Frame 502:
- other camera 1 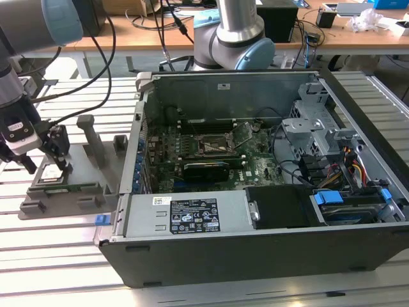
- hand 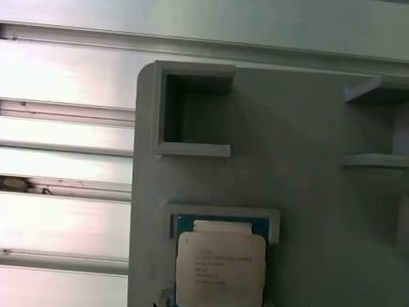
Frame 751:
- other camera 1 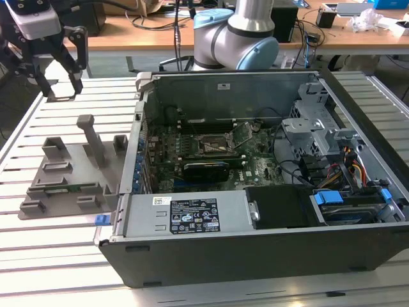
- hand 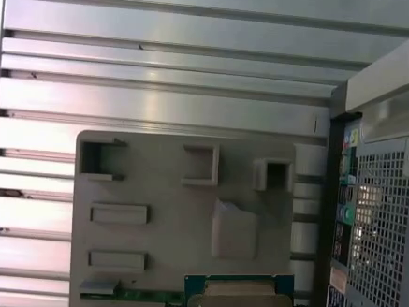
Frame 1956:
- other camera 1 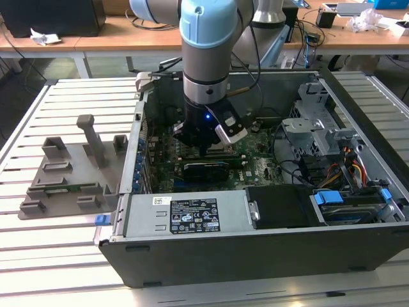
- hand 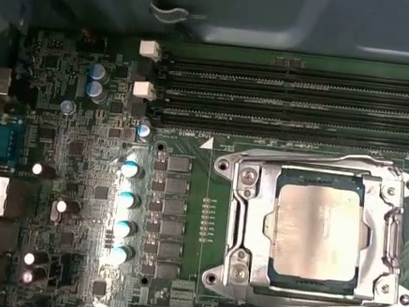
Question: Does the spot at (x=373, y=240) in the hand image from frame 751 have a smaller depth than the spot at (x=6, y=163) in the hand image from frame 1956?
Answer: no

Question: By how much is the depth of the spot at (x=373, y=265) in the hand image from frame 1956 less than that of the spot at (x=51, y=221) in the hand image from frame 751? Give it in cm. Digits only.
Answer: 20.2

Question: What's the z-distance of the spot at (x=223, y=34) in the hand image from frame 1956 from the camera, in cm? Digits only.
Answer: 19.6

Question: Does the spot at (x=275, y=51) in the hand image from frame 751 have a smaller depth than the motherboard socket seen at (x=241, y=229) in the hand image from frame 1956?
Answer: no

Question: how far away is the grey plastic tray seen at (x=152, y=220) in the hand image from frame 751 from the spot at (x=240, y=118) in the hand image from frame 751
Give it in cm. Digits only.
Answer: 13.4

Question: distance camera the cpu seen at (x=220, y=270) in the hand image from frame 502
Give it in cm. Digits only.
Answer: 17.6

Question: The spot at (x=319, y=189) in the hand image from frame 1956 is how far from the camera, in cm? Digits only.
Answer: 17.6

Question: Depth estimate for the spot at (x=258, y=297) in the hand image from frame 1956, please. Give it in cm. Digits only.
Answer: 17.4

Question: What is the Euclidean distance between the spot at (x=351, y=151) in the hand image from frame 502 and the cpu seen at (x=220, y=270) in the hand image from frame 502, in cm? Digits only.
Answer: 9.1

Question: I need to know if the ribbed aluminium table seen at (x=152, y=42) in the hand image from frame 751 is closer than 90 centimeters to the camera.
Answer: yes

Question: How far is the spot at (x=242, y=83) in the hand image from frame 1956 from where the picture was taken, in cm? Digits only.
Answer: 19.0

